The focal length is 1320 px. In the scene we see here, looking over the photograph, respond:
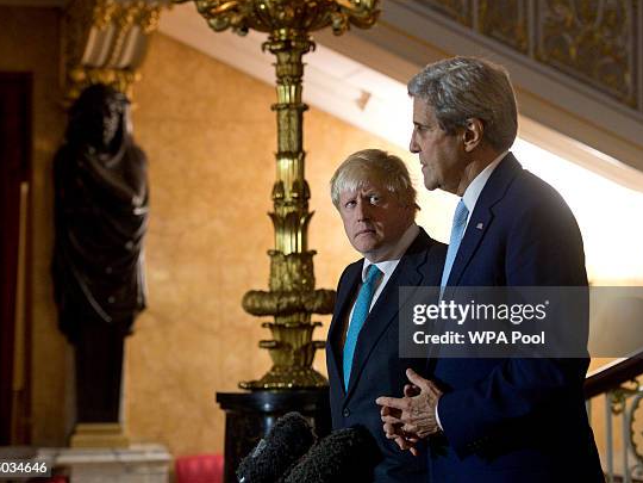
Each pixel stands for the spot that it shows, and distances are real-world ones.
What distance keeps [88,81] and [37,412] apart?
214cm

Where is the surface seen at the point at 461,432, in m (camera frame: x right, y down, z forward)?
(0.26, 0.35, 2.42)

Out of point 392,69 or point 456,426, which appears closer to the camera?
point 456,426

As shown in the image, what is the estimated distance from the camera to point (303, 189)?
16.3ft

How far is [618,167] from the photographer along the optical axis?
26.0 ft

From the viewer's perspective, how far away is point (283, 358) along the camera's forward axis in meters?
4.92

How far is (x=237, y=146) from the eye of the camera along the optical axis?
9076 mm

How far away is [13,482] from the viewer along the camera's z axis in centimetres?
752

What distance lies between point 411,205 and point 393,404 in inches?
29.5

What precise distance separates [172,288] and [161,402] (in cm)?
77

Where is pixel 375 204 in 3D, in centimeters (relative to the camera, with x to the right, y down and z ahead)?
(13, -9, 314)

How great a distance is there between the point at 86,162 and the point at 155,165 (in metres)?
0.80

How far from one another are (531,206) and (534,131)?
5419mm

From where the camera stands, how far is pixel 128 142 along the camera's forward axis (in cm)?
835

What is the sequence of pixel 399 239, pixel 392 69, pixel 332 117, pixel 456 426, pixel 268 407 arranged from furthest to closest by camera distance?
1. pixel 332 117
2. pixel 392 69
3. pixel 268 407
4. pixel 399 239
5. pixel 456 426

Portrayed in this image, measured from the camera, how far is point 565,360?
2350 millimetres

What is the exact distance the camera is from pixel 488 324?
8.06 ft

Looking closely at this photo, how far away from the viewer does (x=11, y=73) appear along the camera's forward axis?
8.63 metres

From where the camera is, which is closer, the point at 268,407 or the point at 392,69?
the point at 268,407

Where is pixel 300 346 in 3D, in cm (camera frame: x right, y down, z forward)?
(-8, 39, 492)

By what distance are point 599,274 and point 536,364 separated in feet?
22.2

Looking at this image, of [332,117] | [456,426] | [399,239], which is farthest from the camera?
[332,117]
